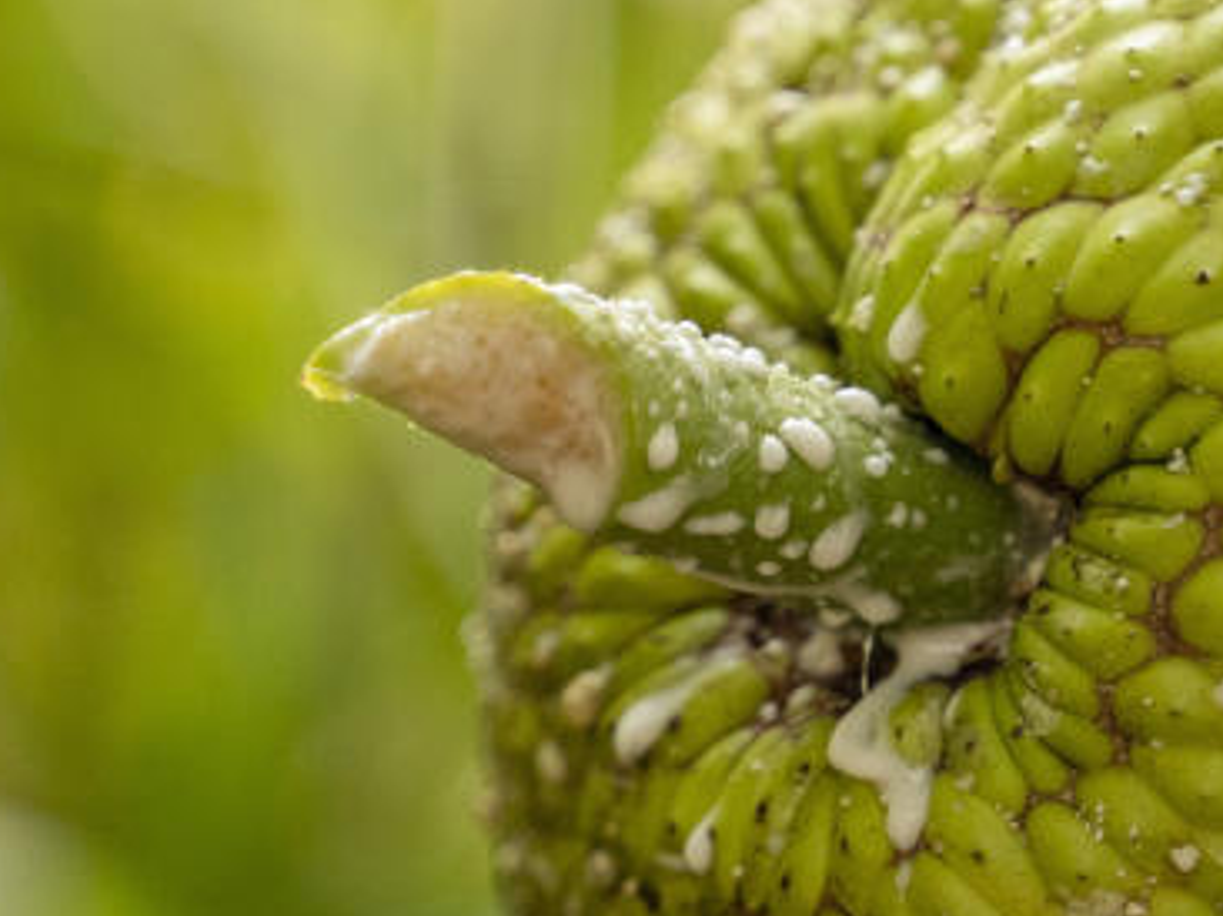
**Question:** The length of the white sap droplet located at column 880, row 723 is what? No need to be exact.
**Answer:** About 2 centimeters.

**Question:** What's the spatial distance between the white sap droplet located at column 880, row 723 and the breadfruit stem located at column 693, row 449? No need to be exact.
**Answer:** About 4 centimeters.

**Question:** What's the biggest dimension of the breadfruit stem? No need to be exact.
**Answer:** About 6 centimeters.

